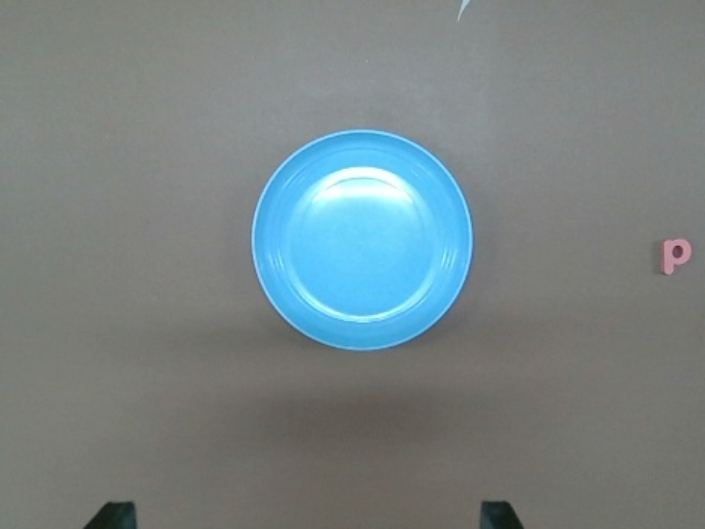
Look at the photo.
> Camera-to-surface at (277, 201) range?
around 0.527 metres
> Distance of the surface at (219, 53) relative to the surface at (395, 193)?
around 0.202 metres
> Depth of the surface at (219, 53) from the viewer?
around 0.531 metres
